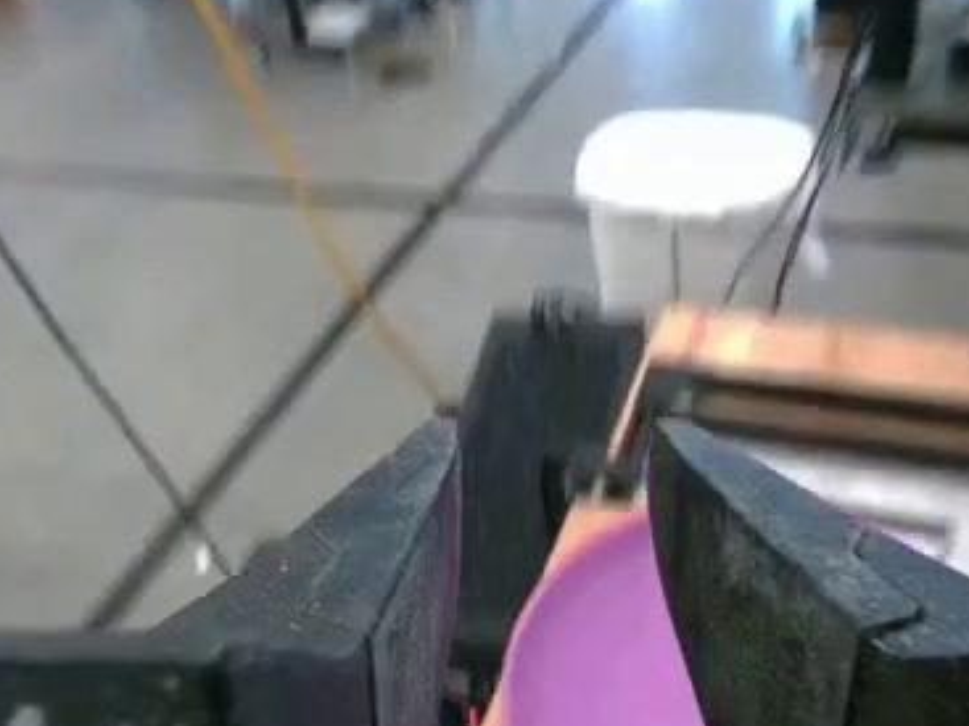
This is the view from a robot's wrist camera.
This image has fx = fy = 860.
Question: Does the purple plate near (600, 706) lie left or right of the jaws?
Answer: right

Question: I want to point straight at the purple plate. In my camera view, up or down?
Answer: down

